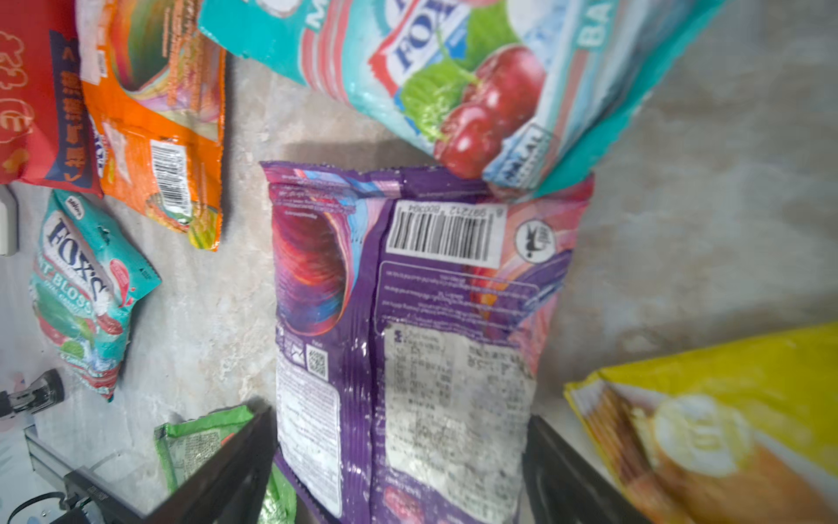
Compare the orange packet at pixel (152, 66) and the red bag at pixel (48, 79): which one is farther from the gripper's fingertips? Answer in JSON.
Answer:
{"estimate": "red bag"}
Quick question: if the gripper goes left, does it move toward the green snack packet at pixel (187, 442)? Answer in JSON.
Answer:
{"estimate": true}
Looking at this image, is the purple packet at pixel (420, 271) placed to the right or the left of the orange packet at pixel (152, 66)? Answer in JSON.
Answer:
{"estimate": "right"}
To end up at the orange packet at pixel (152, 66), does the purple packet at pixel (420, 271) have to move farther from the camera or closer to it? Answer in JSON.
Answer:
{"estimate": "farther"}
